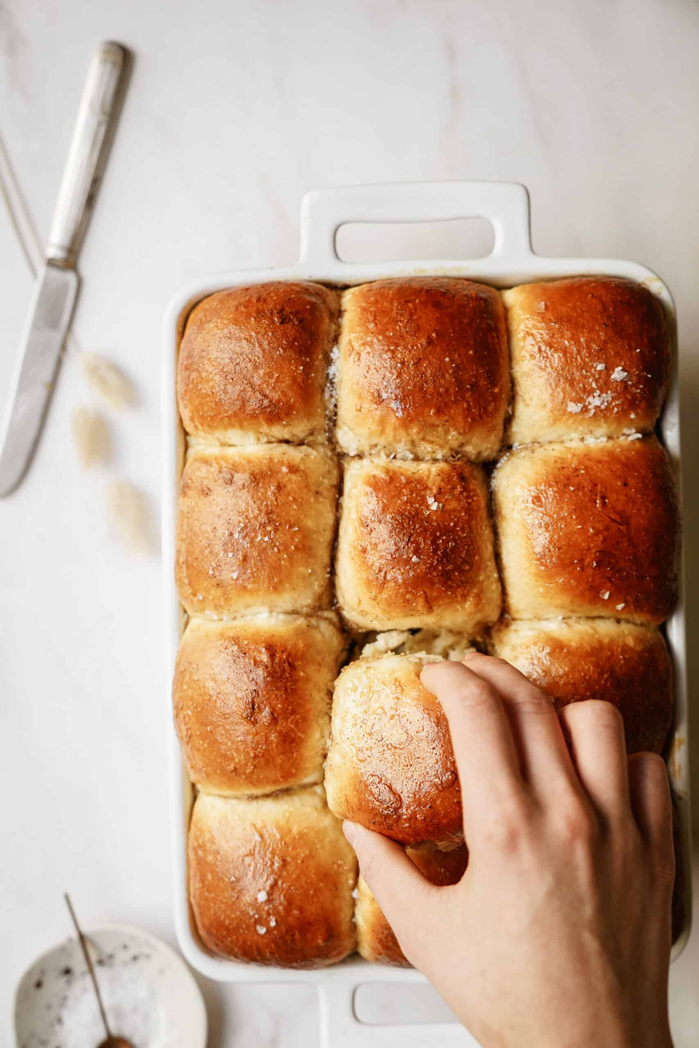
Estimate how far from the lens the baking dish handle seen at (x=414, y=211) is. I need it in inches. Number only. 21.8
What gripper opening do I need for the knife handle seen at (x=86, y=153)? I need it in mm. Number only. 19
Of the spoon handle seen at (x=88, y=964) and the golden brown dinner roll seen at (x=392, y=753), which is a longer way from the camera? spoon handle
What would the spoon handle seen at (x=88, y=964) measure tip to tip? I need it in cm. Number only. 7.8
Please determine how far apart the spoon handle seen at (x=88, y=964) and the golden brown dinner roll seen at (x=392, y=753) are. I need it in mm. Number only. 242
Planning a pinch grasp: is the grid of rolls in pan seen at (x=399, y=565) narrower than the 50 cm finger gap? yes
